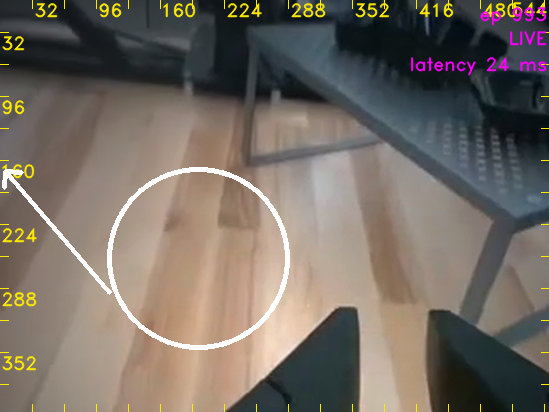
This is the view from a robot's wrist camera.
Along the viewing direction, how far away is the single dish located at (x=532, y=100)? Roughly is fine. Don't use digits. Three hundred eighty-five millimetres.
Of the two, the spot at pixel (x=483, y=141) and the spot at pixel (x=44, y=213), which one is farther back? The spot at pixel (x=44, y=213).
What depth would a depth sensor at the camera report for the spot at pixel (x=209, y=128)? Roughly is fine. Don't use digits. Six hundred fifty-eight millimetres.
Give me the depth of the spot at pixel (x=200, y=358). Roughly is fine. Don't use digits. Three hundred seventy-three millimetres.
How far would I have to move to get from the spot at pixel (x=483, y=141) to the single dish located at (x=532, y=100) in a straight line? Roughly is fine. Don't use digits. Fifty-two millimetres.
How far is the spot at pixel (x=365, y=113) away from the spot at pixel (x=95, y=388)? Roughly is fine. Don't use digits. Two hundred forty-seven millimetres.
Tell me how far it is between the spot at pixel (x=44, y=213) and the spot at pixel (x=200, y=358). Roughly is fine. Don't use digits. Two hundred eight millimetres.
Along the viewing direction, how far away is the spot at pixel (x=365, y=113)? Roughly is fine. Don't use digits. Three hundred ninety-four millimetres.
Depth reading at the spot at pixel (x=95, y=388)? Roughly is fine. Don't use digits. Three hundred forty-eight millimetres.
